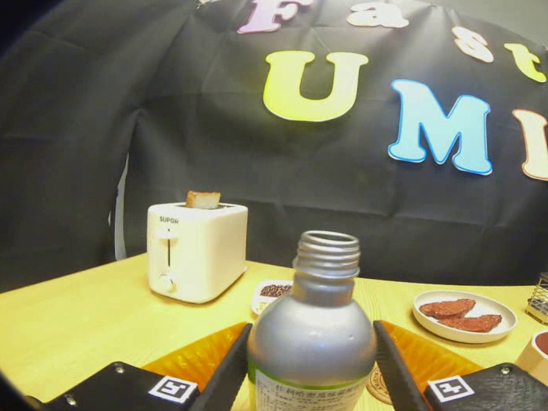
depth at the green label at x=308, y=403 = 8.2cm
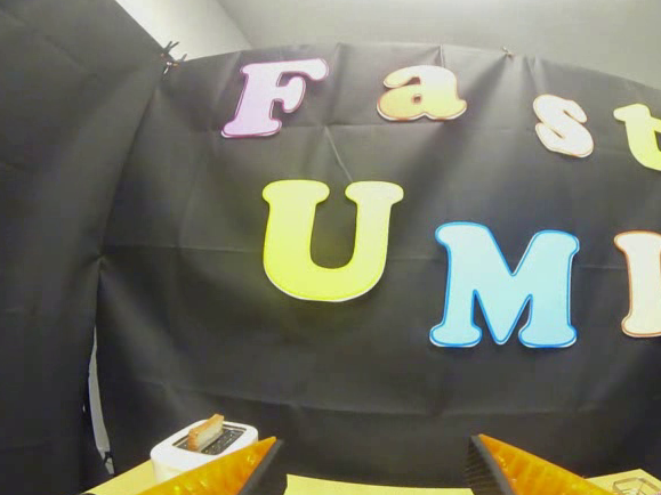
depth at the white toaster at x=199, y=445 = 46.7cm
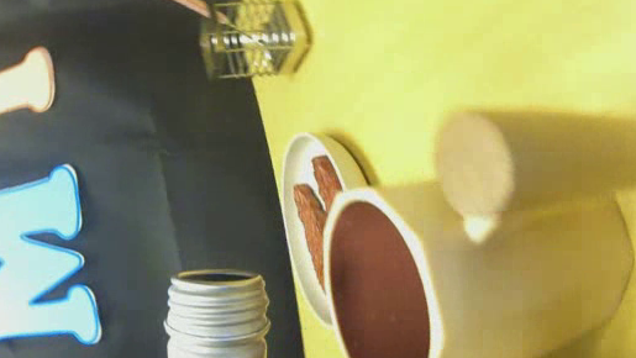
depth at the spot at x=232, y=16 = 41.4cm
